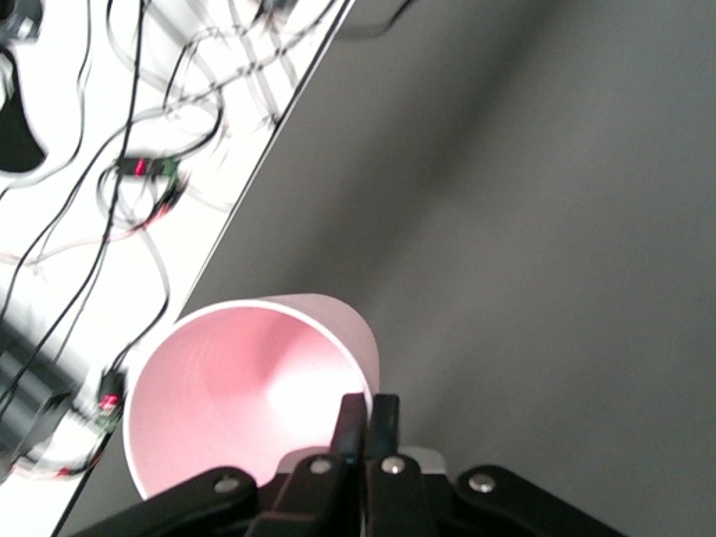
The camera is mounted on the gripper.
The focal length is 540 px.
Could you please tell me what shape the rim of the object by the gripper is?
The rim is round.
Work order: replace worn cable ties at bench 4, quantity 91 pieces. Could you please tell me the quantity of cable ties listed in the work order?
91 pieces
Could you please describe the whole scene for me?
A black gripper at the bottom of the view is at the edge of a pink cup. A plain grey surface fills the right side, while a bright white surface with tangled cables and some dark devices is on the left.
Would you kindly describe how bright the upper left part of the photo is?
The upper left is very bright, with the white surface looking overexposed.
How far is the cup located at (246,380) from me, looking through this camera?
The cup located at (246,380) sits about 8.5 in away.
